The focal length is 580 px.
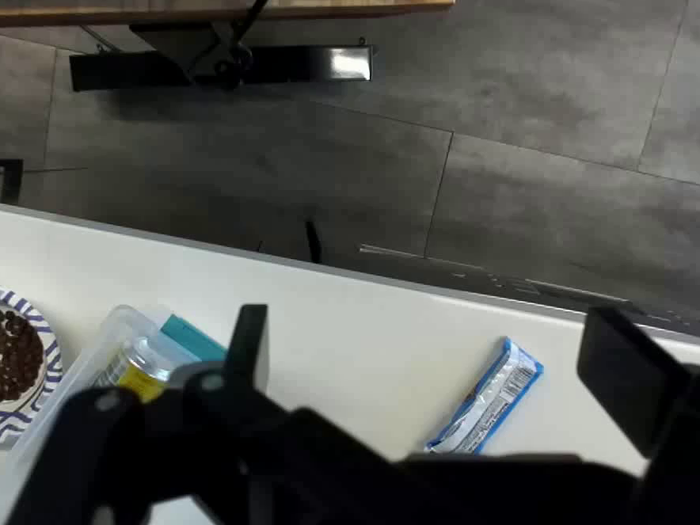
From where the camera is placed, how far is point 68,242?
50.7cm

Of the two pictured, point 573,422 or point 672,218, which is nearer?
point 573,422

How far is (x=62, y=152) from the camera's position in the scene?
1324 millimetres

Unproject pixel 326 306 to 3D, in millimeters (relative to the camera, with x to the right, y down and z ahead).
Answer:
(-22, 41, 538)

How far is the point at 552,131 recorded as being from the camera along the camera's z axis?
1.422 m

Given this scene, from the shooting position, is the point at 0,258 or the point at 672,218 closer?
the point at 0,258

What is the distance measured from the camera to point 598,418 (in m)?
0.582

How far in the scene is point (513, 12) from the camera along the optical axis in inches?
53.50

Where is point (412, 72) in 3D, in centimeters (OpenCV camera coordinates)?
(14.2, -43.9, 135.8)

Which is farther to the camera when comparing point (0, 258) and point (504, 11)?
point (504, 11)

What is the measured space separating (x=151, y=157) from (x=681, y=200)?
1.290 metres

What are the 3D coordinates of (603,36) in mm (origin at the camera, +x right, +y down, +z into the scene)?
(585, -523, 1393)

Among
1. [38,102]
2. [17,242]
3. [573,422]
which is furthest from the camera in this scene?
[38,102]

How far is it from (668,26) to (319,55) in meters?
0.836

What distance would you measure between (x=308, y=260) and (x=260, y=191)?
0.667 ft

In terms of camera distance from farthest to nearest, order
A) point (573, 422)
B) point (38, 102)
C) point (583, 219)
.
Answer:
1. point (583, 219)
2. point (38, 102)
3. point (573, 422)

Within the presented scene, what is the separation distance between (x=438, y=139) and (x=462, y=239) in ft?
0.820

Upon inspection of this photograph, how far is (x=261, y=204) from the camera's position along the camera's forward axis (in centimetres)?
138.4

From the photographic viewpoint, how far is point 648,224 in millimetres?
1490

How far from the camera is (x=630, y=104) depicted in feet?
4.692

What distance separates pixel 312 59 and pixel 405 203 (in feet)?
1.346

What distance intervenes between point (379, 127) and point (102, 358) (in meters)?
1.057

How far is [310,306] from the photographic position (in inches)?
21.11
